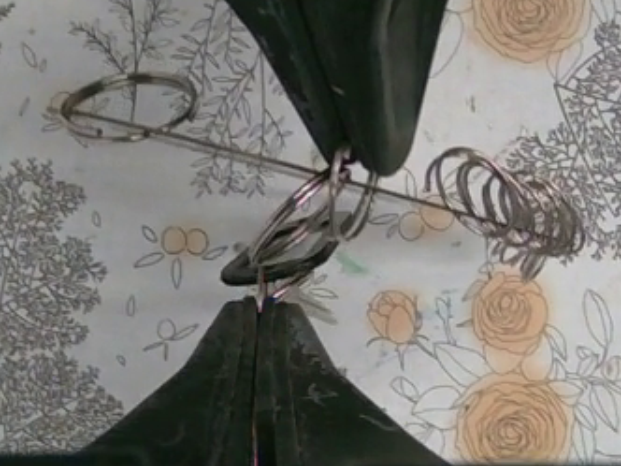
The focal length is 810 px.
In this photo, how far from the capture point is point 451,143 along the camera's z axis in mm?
279

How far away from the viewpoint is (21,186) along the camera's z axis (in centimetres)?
28.1

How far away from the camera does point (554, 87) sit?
0.913ft

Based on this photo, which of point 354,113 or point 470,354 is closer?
point 354,113

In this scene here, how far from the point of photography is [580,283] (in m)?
0.281

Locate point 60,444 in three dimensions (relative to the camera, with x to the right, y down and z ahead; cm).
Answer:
(-8.9, 7.5, 28.4)

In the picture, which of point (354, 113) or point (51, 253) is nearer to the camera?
point (354, 113)

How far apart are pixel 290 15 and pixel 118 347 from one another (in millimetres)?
202

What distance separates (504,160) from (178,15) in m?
0.123

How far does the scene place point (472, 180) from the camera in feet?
0.918

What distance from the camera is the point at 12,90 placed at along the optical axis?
0.916 ft

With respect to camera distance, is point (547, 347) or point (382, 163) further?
point (547, 347)

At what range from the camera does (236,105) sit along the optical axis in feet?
0.916

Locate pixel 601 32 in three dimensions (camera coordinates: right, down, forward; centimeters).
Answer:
(9.9, -6.9, 27.7)

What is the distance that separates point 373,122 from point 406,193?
158 mm

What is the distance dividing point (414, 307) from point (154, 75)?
121mm

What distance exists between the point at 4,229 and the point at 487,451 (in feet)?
0.613

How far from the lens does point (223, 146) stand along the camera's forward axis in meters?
0.280

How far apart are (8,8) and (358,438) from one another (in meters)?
0.246

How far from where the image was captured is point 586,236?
28.0cm

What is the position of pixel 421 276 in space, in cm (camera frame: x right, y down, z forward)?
(3.8, 1.5, 28.1)
